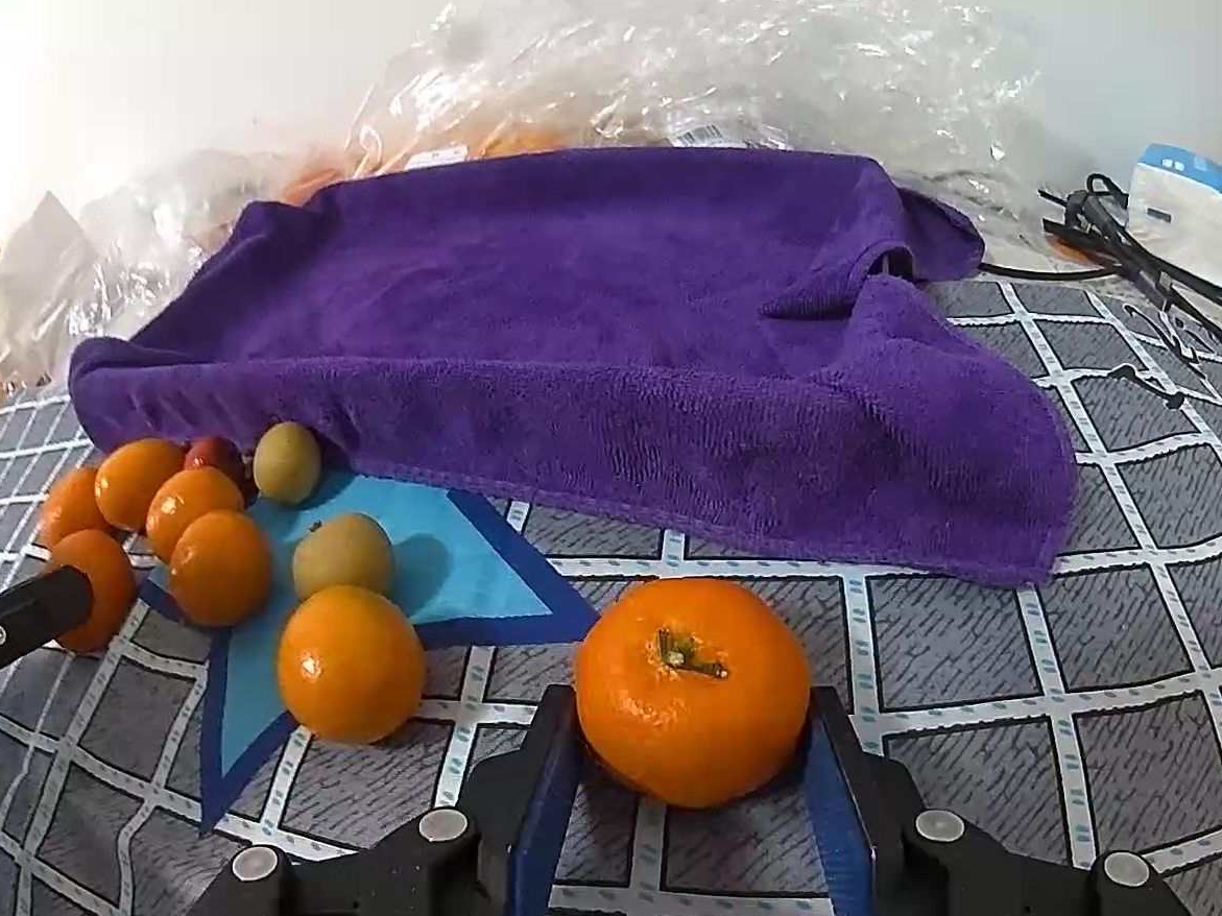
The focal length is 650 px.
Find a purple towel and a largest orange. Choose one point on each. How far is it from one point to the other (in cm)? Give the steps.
Purple towel: at (698, 340), depth ≈ 20.6 cm
Largest orange: at (692, 679), depth ≈ 9.7 cm
Difference in the image plane ≈ 8.7 cm
Depth difference = 20.6 - 9.7 = 10.9 cm
Total distance = sqrt(difference in the image plane^2 + depth difference^2) = sqrt(8.7^2 + 10.9^2) = 13.9 cm
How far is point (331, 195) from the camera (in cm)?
31.3
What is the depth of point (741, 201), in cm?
27.5
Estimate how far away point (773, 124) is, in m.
0.292
